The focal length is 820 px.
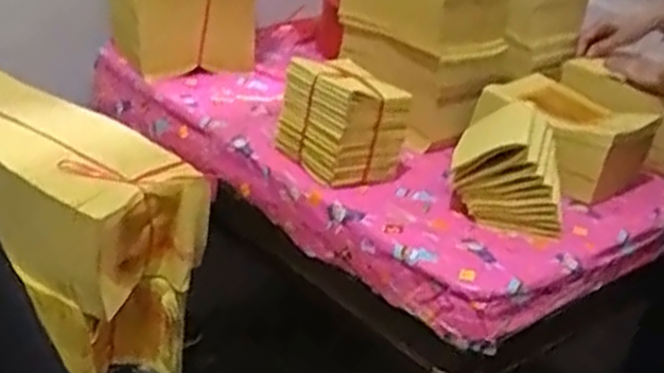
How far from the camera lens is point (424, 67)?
1360 mm

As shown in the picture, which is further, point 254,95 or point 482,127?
point 254,95

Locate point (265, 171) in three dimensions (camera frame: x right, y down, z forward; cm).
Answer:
(-10.3, -2.4, 126.2)

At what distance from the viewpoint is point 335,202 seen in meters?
1.158

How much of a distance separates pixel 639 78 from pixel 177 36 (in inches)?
31.90

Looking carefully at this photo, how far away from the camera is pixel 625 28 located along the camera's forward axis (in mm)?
1645

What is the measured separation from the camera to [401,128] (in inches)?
47.26

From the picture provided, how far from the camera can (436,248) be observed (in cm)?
107.3

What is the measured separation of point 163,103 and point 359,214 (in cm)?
48.4

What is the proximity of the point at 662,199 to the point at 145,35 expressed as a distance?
933mm

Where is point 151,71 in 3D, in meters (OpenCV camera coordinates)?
(-0.329, -0.209, 1.481)

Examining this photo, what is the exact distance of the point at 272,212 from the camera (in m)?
1.266

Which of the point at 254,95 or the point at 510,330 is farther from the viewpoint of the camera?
the point at 254,95

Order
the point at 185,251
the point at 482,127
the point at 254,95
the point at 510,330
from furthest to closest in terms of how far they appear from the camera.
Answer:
the point at 254,95, the point at 482,127, the point at 185,251, the point at 510,330

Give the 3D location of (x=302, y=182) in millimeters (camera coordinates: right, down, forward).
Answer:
(-44, -5, 1213)

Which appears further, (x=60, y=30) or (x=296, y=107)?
(x=60, y=30)

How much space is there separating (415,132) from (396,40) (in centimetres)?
15.7

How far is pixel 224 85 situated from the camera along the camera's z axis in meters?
1.532

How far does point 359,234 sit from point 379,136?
0.166 metres

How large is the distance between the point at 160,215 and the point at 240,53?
471mm

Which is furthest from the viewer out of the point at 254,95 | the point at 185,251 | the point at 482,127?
the point at 254,95

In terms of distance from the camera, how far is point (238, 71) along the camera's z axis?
158.3cm

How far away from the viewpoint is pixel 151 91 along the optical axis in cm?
146.2
